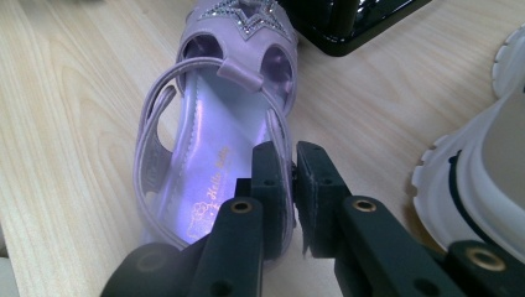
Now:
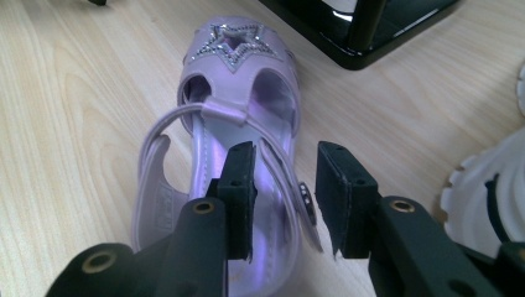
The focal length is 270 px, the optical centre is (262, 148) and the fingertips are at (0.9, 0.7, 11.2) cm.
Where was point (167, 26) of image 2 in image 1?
[158, 17]
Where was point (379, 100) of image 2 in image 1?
[360, 85]
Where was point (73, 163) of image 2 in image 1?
[72, 151]
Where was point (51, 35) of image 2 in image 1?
[46, 29]
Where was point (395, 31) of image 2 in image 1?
[377, 17]
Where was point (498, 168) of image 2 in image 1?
[461, 146]
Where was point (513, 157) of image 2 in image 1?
[474, 135]
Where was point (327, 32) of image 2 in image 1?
[311, 20]
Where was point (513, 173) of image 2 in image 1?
[472, 149]
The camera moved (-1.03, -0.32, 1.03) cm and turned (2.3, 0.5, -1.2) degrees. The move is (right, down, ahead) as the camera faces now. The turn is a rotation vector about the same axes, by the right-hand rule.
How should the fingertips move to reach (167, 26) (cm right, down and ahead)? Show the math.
Match in image 1: (158, 17)
Lens distortion: small
Corrected for the turn = (158, 17) rotated by (-2.3, -0.5, 1.2) degrees = (160, 28)
Parallax in x = 160 - 167 = -7 px, too small to triangulate
Estimated depth: about 22.6 cm
Right of the camera = (x - centre x) * depth / focal length = (167 - 262) * 22.6 / 270 = -8.0 cm
Down from the camera = (y - centre y) * depth / focal length = (26 - 148) * 22.6 / 270 = -10.2 cm
From the fingertips = (right, down, depth) - fingertips = (-8.0, -10.2, 22.6) - (0.9, 0.7, 11.2) = (-8.9, -10.9, 11.4) cm
Would closing now pinch that exact spot? no
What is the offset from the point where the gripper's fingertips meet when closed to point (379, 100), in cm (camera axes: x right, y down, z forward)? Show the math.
Match in image 1: (360, 85)
Lens distortion: small
Corrected for the turn = (360, 85) rotated by (-2.3, -0.5, 1.2) degrees = (358, 99)
Parallax in x = 358 - 379 = -21 px
Pixels from centre = 358 - 262 = 96 px
Depth = (focal length * move right - pixels from centre * move ahead) / parallax = (270 * (-1.03) - 96 * 1.03) / (-21) = (-278.1 - 98.88) / (-21) = -376.98 / (-21) = 18.0 cm
Right of the camera = (x - centre x) * depth / focal length = (379 - 262) * 18.0 / 270 = 7.8 cm
Down from the camera = (y - centre y) * depth / focal length = (100 - 148) * 18.0 / 270 = -3.2 cm
From the fingertips = (right, down, depth) - fingertips = (7.8, -3.2, 18.0) - (0.9, 0.7, 11.2) = (6.9, -3.9, 6.8) cm
Would closing now pinch that exact spot? no
